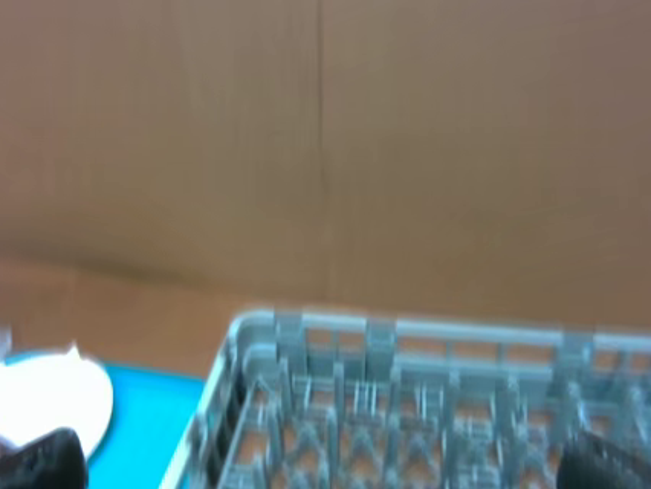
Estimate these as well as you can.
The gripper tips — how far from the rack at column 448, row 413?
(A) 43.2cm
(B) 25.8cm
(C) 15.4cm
(A) 43.2cm
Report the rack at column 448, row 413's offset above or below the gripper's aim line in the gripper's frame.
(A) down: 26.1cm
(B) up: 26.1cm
(A) down: 26.1cm
